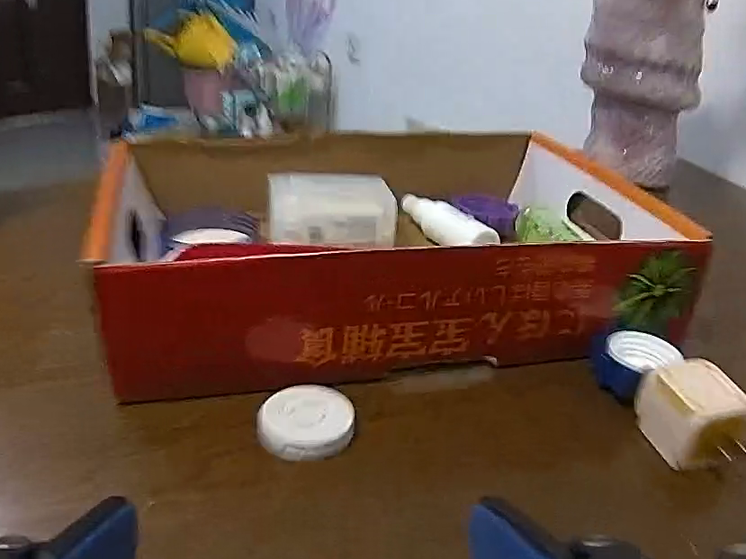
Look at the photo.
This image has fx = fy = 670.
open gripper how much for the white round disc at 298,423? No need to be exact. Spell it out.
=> four centimetres
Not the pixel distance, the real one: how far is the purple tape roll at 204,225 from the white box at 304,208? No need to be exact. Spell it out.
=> eight centimetres
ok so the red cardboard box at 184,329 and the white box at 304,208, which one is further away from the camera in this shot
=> the white box
